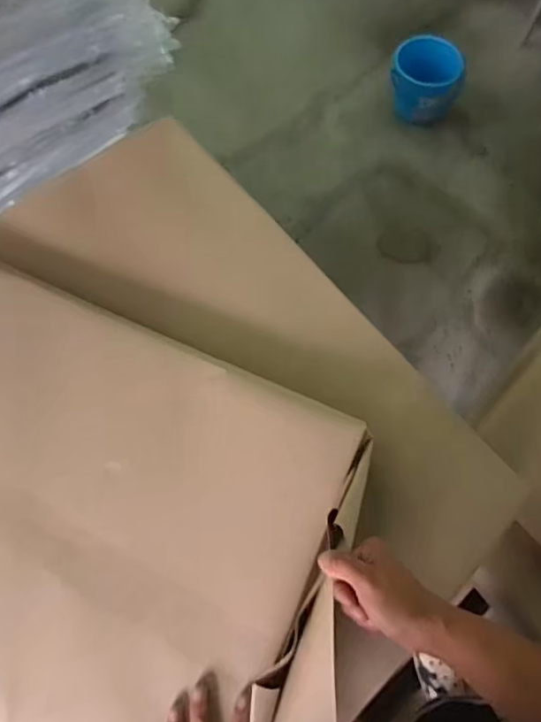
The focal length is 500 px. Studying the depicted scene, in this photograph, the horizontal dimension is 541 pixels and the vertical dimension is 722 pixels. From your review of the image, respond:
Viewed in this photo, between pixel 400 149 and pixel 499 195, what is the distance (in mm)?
381

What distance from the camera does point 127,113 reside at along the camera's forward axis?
0.777 metres

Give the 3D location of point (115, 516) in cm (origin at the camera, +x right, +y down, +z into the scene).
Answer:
(-15.8, 15.6, 61.1)

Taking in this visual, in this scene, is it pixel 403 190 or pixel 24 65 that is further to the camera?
pixel 403 190

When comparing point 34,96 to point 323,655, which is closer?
point 323,655

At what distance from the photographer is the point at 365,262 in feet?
5.113

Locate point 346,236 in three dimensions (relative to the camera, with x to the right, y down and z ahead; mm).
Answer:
(256, -419, 1613)

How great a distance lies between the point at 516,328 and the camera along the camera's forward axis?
158.6cm

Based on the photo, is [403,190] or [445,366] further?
[403,190]

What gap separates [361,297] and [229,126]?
0.834 metres

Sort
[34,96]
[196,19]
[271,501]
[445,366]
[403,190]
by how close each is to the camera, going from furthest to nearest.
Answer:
[196,19], [403,190], [445,366], [34,96], [271,501]

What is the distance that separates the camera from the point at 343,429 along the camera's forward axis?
1.972 ft

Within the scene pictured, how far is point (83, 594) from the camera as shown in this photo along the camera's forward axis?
23.62 inches

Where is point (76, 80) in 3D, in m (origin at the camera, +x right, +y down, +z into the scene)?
(-0.265, -0.388, 0.676)

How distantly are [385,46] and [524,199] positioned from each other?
0.941 metres

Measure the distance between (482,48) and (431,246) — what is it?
3.342 ft

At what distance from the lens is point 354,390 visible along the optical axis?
61.8 centimetres

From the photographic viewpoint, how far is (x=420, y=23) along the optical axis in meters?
1.871

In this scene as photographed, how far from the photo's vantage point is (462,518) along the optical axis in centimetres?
59.8

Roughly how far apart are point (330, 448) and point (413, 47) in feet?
5.061

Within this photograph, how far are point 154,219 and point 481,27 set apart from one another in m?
1.954

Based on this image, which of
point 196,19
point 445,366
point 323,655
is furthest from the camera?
point 196,19

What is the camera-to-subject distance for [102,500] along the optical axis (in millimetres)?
616
